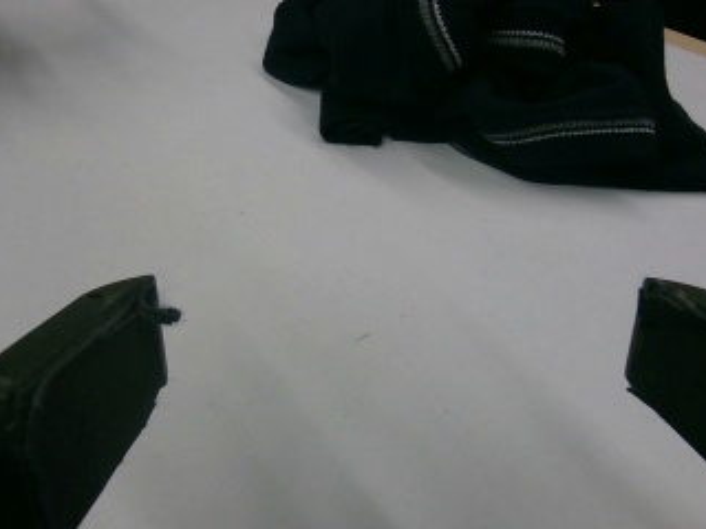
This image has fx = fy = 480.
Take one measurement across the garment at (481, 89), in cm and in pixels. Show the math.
Real size ≈ 22.7 cm
Edges: (282, 82), (672, 96)
Size in the image = √((672 - 282)² + (96 - 82)²) = 390 px
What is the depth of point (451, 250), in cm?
22.2
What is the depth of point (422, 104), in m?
0.255
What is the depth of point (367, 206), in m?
0.240
